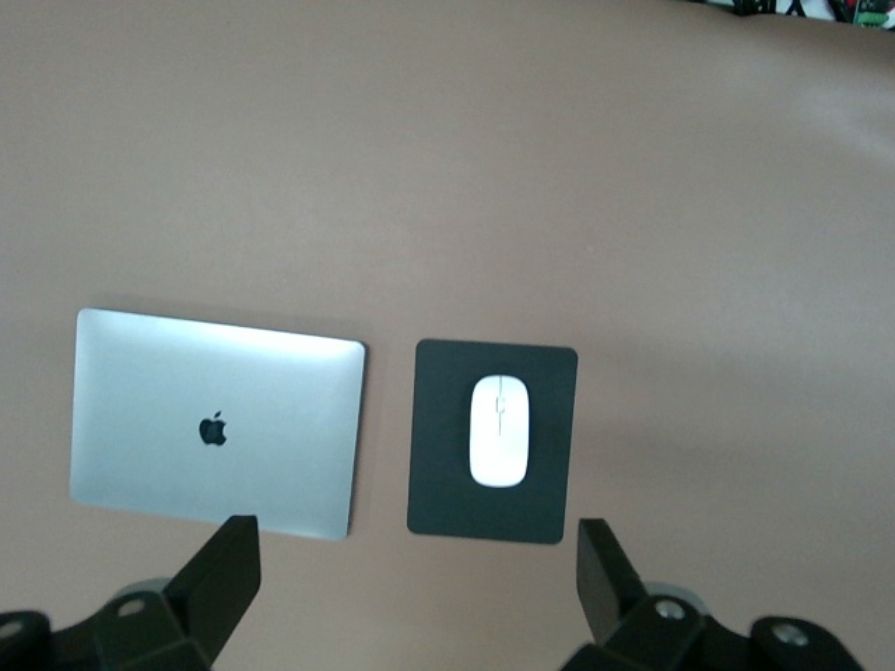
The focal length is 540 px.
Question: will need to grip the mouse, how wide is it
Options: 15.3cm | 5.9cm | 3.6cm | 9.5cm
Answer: 5.9cm

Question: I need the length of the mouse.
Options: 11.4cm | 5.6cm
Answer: 11.4cm

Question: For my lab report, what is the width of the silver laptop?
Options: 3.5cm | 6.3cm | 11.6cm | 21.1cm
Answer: 21.1cm

